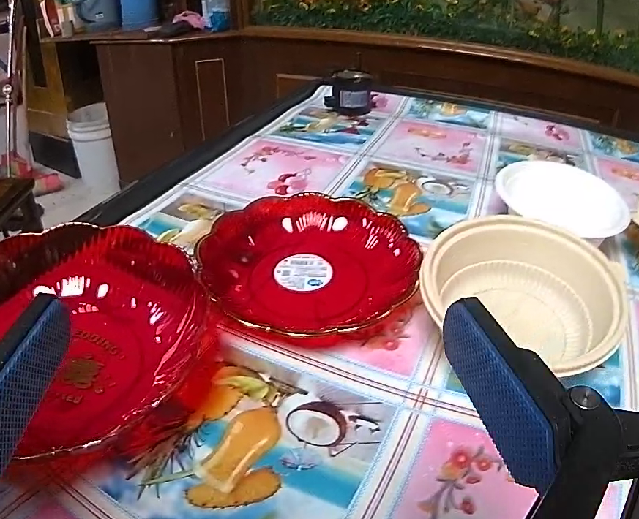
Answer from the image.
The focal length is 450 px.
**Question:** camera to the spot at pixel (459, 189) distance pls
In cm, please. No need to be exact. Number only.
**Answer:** 45

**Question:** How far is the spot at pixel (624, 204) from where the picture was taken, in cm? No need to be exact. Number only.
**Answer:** 33

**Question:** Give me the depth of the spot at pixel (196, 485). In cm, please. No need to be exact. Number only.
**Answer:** 20

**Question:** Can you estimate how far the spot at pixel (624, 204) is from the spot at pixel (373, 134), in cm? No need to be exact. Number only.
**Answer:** 33

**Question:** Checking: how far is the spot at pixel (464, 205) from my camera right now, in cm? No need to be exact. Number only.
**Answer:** 43

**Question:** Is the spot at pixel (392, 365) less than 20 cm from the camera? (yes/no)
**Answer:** No.

